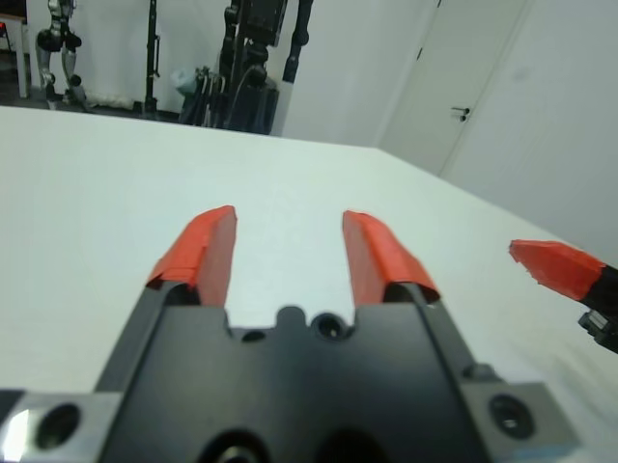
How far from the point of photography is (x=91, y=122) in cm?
49.9

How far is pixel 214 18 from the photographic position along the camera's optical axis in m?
2.717

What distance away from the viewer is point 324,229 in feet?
1.206

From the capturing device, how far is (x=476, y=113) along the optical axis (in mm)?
2331

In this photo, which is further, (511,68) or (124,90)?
(124,90)

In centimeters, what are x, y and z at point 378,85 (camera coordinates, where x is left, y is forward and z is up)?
(-94.6, 313.8, 170.5)

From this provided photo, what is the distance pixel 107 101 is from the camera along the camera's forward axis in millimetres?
2808

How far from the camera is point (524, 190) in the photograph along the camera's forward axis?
1.988m

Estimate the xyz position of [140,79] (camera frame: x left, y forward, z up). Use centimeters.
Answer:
(144.9, 279.1, 157.8)

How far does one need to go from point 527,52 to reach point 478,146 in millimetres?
671

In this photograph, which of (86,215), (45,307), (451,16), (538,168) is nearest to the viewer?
(45,307)

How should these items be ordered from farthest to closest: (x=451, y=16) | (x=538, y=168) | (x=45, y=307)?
(x=451, y=16) > (x=538, y=168) > (x=45, y=307)

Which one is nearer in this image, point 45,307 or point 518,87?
point 45,307

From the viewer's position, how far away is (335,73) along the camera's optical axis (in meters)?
2.982

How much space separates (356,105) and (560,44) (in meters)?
1.768

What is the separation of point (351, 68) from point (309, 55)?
475 millimetres

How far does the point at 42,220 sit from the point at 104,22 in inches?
129.26

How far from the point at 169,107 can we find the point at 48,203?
10.529ft

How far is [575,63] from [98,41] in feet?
11.920

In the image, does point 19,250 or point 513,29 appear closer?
point 19,250

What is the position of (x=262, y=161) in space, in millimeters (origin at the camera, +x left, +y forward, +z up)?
(54, 556, 156)

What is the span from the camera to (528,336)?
27.7 cm

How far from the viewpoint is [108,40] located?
2572 mm
